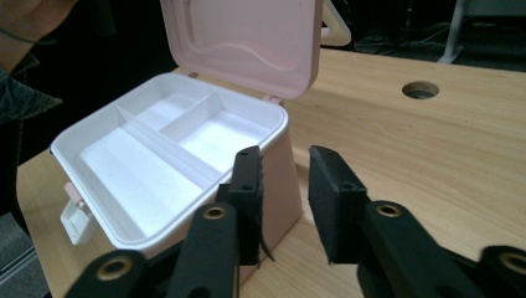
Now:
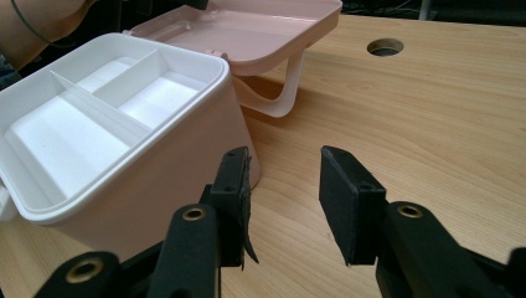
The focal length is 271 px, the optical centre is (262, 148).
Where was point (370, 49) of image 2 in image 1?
[404, 90]
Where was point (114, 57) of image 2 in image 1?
[170, 93]
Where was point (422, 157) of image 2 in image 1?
[464, 204]
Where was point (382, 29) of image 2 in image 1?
[417, 71]
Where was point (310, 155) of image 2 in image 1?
hidden
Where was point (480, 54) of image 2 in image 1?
[520, 101]
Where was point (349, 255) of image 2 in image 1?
on the gripper
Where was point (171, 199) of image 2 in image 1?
hidden
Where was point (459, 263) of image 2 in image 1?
on the gripper
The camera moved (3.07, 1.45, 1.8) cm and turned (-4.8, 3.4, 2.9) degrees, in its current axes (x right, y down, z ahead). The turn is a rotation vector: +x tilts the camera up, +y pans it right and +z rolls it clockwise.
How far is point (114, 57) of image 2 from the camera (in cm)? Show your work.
Match in image 1: (170, 93)
Lens distortion: small
With the camera's turn undone = (170, 93) rotated by (4.8, -3.4, -2.9) degrees = (146, 73)
Disparity in x = 146 − 114 = 32 px
Pixels from centre = 146 − 262 = -116 px
Depth = (focal length × move right − pixels from centre × move ahead) / disparity = (271 × 3.07 − (-116) × 1.8) / 32 = (831.97 − (-208.8)) / 32 = 1040.77 / 32 = 32.5 cm
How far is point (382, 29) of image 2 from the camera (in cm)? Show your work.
Match in image 1: (417, 71)
Lens distortion: small
With the camera's turn undone = (417, 71) rotated by (4.8, -3.4, -2.9) degrees = (396, 41)
Disparity in x = 396 − 382 = 14 px
Pixels from centre = 396 − 262 = 134 px
Depth = (focal length × move right − pixels from centre × move ahead) / disparity = (271 × 3.07 − 134 × 1.8) / 14 = (831.97 − 241.2) / 14 = 590.77 / 14 = 42.2 cm
